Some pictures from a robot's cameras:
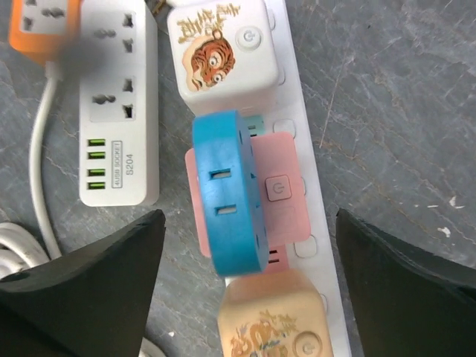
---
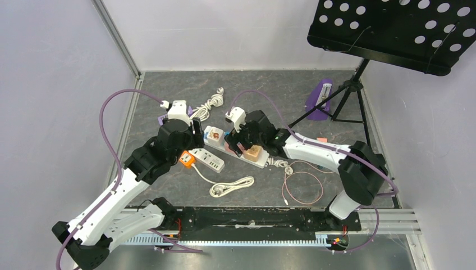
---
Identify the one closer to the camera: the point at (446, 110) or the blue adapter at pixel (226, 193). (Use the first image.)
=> blue adapter at pixel (226, 193)
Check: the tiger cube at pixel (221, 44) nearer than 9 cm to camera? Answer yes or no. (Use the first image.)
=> No.
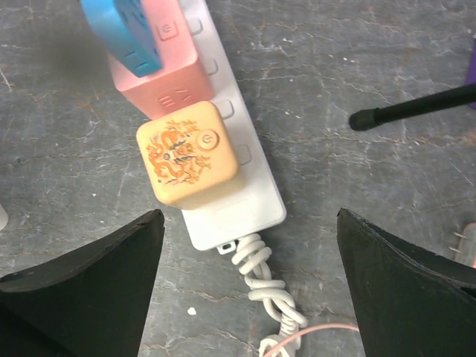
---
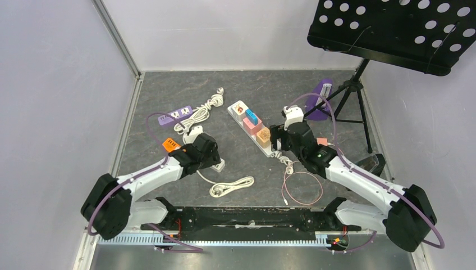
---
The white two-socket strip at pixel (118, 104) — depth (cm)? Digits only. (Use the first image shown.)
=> 23.7
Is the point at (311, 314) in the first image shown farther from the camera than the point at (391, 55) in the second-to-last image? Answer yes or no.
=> No.
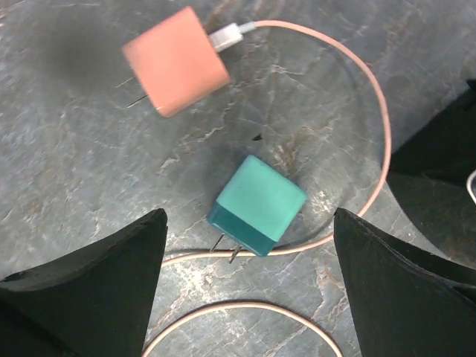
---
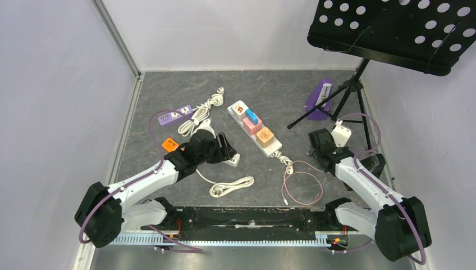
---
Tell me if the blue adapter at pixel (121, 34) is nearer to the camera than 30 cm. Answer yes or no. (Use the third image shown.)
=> Yes.
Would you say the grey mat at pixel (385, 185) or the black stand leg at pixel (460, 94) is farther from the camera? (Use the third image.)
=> grey mat
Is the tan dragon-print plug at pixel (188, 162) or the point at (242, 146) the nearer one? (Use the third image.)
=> tan dragon-print plug at pixel (188, 162)
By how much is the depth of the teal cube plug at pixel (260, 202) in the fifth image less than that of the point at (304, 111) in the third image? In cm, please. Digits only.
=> 12.3
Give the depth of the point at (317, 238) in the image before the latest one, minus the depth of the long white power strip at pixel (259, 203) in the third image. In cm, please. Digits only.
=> -5.0
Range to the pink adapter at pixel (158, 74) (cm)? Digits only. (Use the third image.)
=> 21.3
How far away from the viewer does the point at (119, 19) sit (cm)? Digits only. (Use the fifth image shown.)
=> 18.9
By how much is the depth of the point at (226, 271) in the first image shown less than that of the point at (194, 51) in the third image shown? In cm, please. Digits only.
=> 10.0
